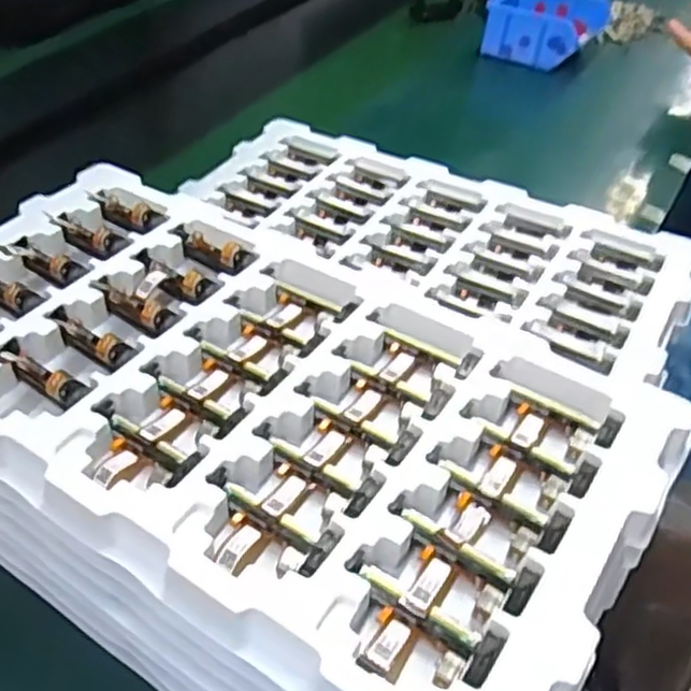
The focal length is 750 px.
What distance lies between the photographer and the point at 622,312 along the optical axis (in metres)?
0.637

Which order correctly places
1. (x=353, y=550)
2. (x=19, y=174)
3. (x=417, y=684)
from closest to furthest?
(x=417, y=684) < (x=353, y=550) < (x=19, y=174)

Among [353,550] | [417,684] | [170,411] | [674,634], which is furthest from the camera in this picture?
[674,634]

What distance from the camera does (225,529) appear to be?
0.339 meters

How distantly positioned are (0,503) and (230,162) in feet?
1.484

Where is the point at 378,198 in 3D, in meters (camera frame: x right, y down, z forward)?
(0.026, -0.137, 0.731)

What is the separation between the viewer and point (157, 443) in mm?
376

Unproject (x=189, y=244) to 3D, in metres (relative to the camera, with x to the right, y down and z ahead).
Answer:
(-0.107, -0.067, 0.498)

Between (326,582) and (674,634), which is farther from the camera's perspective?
(674,634)

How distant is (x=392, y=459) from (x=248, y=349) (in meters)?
0.116

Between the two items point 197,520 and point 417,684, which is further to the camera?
point 197,520

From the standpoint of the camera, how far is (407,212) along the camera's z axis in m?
0.715

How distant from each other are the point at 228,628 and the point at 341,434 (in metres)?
0.123

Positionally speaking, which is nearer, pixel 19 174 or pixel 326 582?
pixel 326 582

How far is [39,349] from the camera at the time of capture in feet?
1.377

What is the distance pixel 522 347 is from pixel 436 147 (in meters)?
0.821

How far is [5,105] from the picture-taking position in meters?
1.061

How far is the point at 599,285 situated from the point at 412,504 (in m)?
0.370

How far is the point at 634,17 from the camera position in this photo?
46.94 inches

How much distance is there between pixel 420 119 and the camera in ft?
3.903

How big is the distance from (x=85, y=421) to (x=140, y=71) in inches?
41.33

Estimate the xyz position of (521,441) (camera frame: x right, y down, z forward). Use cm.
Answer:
(8.8, 5.1, 41.0)

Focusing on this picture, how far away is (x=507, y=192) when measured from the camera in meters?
0.749
